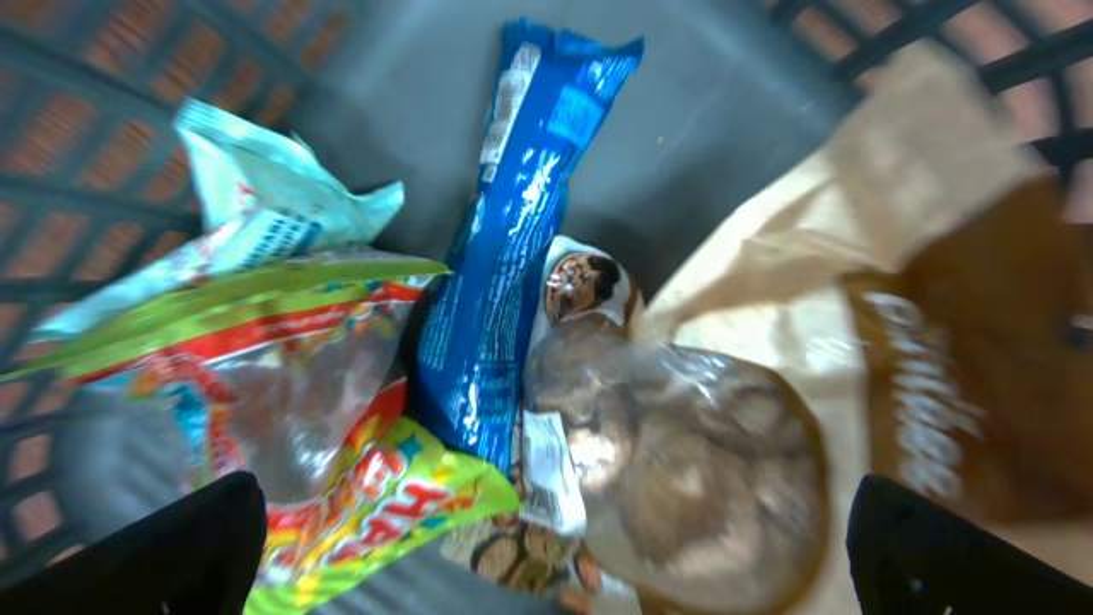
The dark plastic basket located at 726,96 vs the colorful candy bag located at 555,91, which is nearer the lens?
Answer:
colorful candy bag
